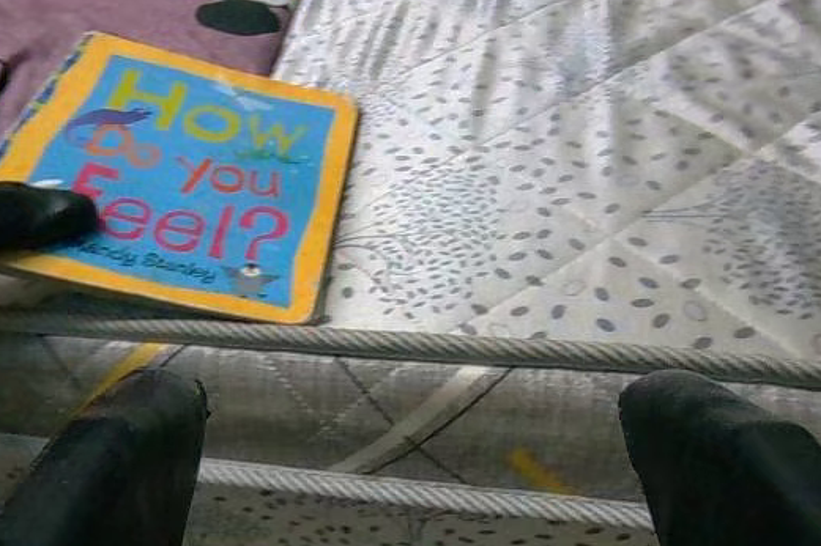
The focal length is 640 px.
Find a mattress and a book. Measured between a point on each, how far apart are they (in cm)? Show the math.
Mattress: pixel (610, 184), depth ≈ 32.0 cm
Book: pixel (210, 167), depth ≈ 34.0 cm
Offset in the image plane ≈ 20.5 cm
Depth offset = 34.0 − 32.0 = 2.0 cm
Straight-line distance = √(offset in the image plane² + depth offset²) = √(20.5² + 2.0²) = 20.6 cm
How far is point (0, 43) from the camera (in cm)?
37.5
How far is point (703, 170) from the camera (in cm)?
31.9
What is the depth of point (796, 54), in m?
0.37
